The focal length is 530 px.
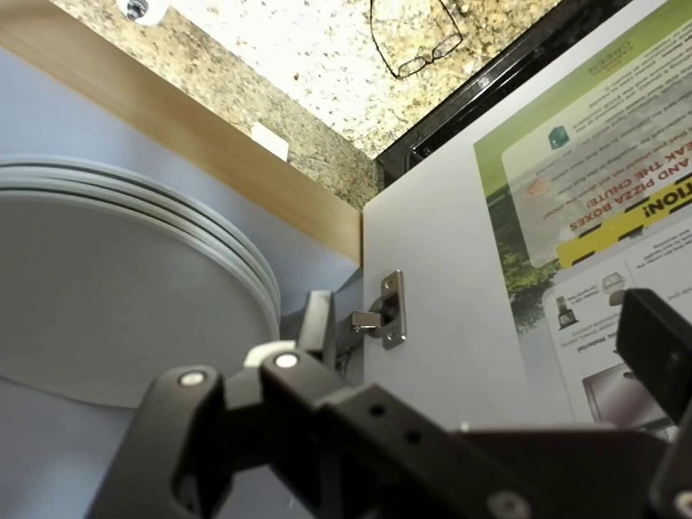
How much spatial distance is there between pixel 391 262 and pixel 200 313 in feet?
0.50

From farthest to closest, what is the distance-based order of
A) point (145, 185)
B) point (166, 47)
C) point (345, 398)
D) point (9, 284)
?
point (166, 47) → point (9, 284) → point (145, 185) → point (345, 398)

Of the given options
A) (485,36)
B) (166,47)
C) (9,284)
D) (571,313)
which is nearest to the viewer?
(571,313)

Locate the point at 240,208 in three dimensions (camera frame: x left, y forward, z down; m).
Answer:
(0.077, 0.393, -0.037)

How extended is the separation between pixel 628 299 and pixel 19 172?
34.1cm

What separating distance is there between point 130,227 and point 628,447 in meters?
0.32

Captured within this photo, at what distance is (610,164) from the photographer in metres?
0.32

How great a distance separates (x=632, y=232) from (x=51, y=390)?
50.0cm

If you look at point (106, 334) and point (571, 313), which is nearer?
point (571, 313)

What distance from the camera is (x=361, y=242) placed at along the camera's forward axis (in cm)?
46.4

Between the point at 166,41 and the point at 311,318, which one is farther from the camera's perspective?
the point at 166,41

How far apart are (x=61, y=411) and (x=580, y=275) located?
1.573ft

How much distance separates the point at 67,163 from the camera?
34.2 cm

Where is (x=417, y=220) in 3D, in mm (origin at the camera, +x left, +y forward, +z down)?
(-58, 423, -31)

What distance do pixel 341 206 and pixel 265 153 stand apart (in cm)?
8.1

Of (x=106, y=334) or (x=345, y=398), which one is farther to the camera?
(x=106, y=334)

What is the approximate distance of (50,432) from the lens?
505mm

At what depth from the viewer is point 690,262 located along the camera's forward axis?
0.25m

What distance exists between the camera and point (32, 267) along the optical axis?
0.37 metres

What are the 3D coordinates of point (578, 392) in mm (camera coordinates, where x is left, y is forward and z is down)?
(-118, 260, 67)

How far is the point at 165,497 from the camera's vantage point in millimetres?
80

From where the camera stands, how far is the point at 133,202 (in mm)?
340

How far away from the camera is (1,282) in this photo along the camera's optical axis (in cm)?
38.2
